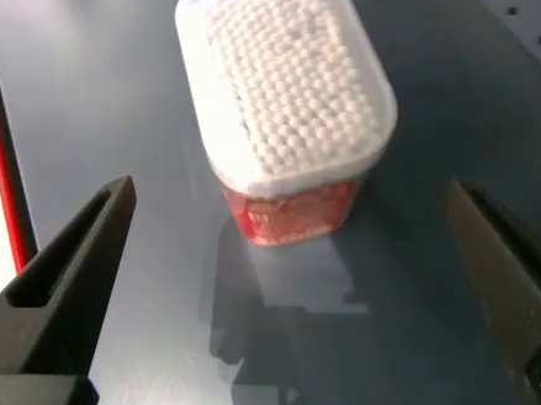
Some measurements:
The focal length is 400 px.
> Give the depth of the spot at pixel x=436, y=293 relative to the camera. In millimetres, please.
189 millimetres, roughly.
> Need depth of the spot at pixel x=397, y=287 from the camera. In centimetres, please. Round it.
19 centimetres from the camera.
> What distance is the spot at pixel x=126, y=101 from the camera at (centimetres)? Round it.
About 23 centimetres from the camera.
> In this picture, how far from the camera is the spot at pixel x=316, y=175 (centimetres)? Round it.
Around 14 centimetres.
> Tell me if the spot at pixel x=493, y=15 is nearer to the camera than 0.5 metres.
Yes
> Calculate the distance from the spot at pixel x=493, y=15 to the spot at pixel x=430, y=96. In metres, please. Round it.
Roughly 0.06 metres in a straight line.
